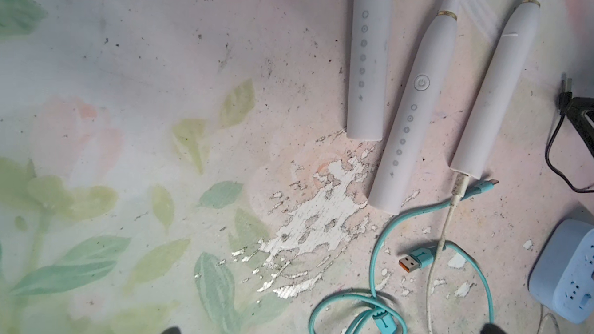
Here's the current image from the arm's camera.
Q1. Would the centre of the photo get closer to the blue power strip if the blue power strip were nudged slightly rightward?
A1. no

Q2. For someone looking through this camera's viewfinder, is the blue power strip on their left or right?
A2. right

